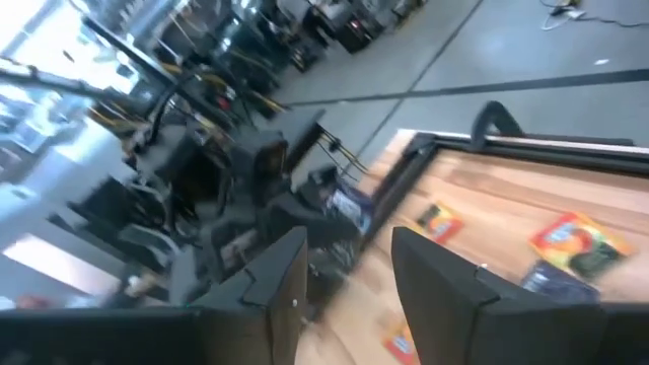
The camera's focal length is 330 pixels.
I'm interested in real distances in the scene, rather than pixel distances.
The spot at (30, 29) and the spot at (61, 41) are 0.24 m apart.
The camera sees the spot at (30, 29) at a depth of 3.26 m.
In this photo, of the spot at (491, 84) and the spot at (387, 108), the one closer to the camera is the spot at (491, 84).
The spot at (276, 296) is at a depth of 0.06 m.
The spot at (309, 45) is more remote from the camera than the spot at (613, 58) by 3.96 m.
